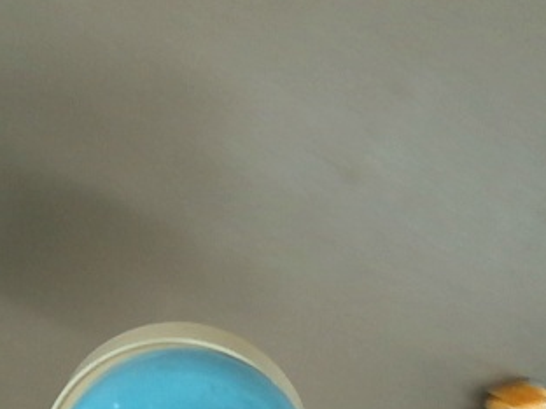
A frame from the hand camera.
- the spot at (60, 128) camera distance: 0.32 m
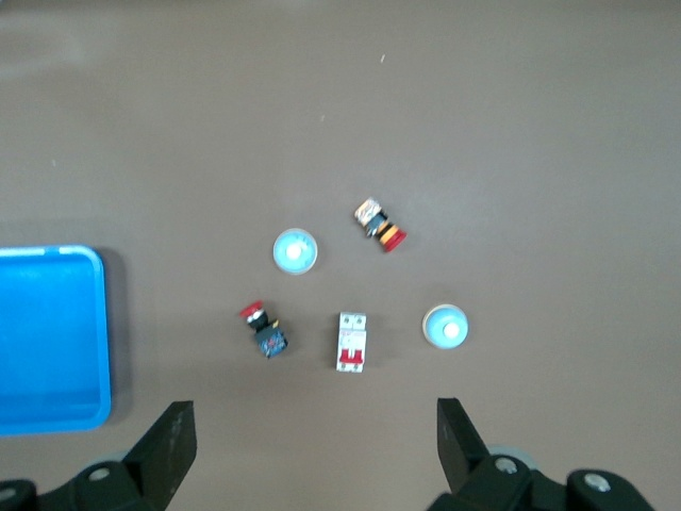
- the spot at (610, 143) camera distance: 0.61 m
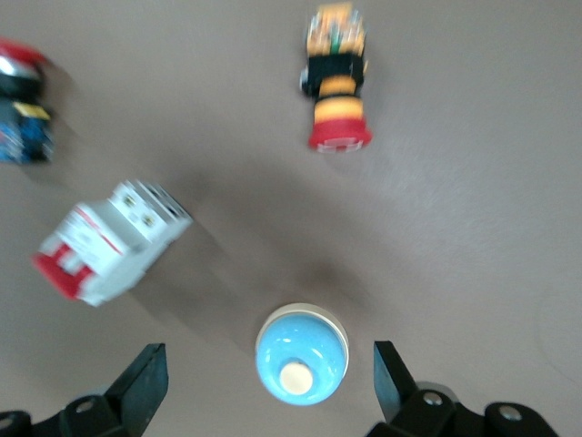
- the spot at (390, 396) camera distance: 0.12 m
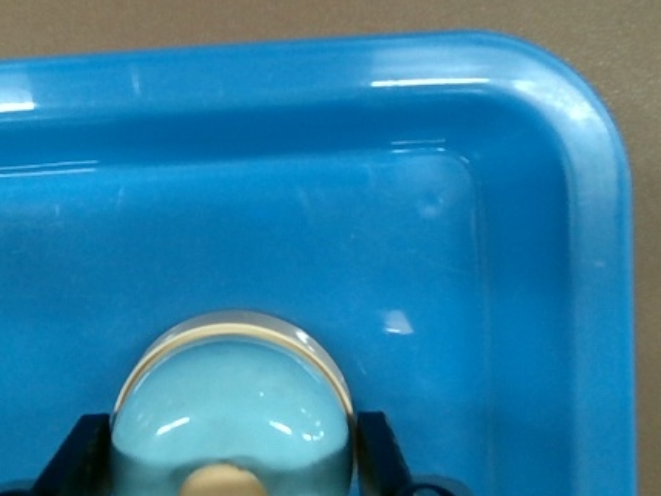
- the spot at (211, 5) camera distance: 0.15 m
